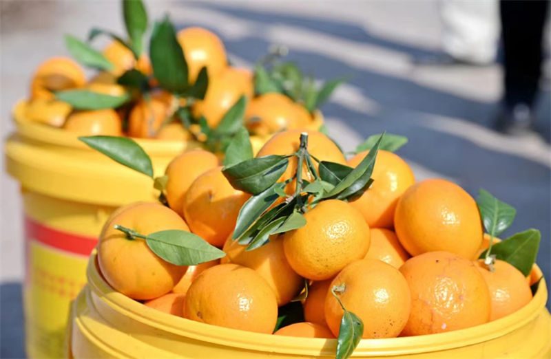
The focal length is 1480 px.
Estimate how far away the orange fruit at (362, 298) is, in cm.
100.4
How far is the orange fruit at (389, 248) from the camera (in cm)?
109.0
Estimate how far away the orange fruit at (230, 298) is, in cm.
101.8
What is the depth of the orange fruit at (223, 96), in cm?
145.4
